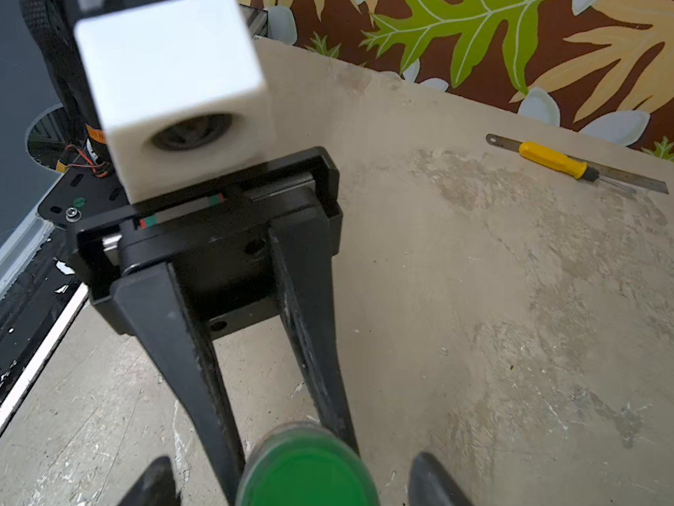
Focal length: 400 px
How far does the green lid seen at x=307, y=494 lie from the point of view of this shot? Roughly 9.1 centimeters
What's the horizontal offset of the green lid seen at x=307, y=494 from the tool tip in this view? 0.3 centimeters to the right
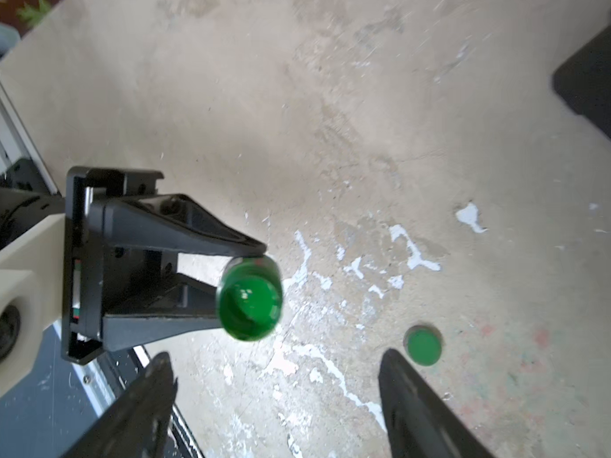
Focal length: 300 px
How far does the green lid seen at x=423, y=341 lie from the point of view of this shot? Roughly 29.8 centimeters
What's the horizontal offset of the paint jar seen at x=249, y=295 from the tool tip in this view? 1.3 centimeters to the left
